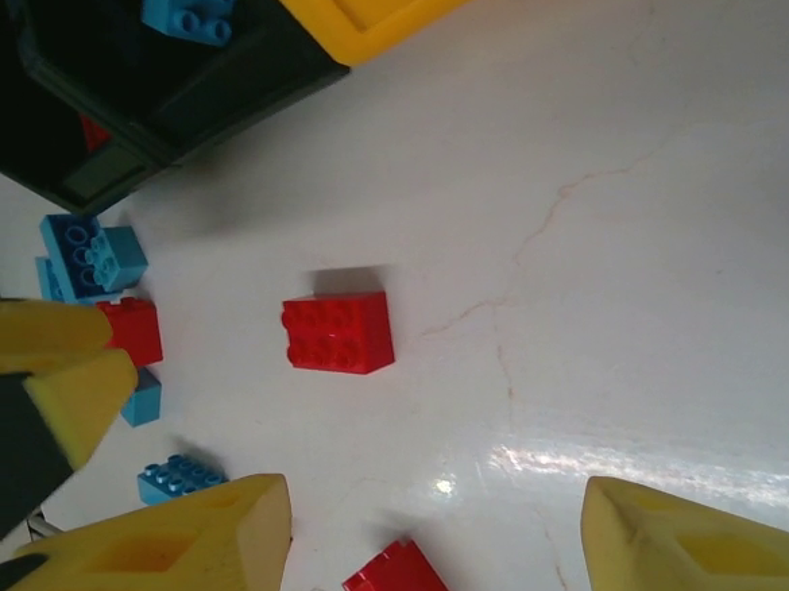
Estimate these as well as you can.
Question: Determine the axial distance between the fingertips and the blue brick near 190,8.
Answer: 19.6 centimetres or so.

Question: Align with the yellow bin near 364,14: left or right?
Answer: From what I can see, left.

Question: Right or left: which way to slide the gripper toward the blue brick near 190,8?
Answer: Left!

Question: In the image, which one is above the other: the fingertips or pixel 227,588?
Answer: The fingertips appear above pixel 227,588 in the image.

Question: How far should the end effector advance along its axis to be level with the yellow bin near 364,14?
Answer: 11.5 centimetres in the pointing direction.

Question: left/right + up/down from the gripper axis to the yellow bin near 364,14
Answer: It's 2.2 centimetres to the left and 8.1 centimetres up.

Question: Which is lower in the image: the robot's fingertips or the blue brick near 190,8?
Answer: The robot's fingertips are lower in the image.

